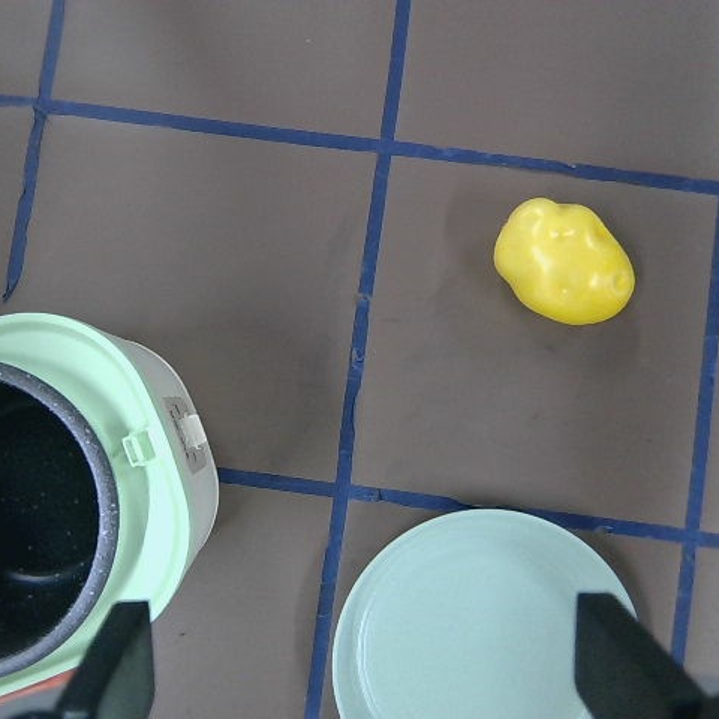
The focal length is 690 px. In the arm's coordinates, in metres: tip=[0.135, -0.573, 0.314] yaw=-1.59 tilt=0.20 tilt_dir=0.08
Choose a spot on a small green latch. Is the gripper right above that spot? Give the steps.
Small green latch: pixel (137, 444)
Going straight down, the gripper lands at: (337, 492)
Offset right in the image ≈ -0.094 m
Offset up in the image ≈ 0.037 m
Image right, in the arm's axes = (cos(yaw), sin(yaw)) = (cos(-1.59), sin(-1.59)) = (-0.019, -1.000)
Image up, in the arm's axes = (-sin(yaw), cos(yaw)) = (1.000, -0.019)
Move = offset right × image right + offset up × image up = -0.094 × (-0.019, -1.000) + 0.037 × (1.000, -0.019) = (0.039, 0.093) m
New position = tip + move = (0.135, -0.573) + (0.039, 0.093) = (0.174, -0.480) m
Distance to move = √(0.039² + 0.093²) = 0.101 m
Lined up (within 0.02 m)? 0.101 ≥ 0.02, so no
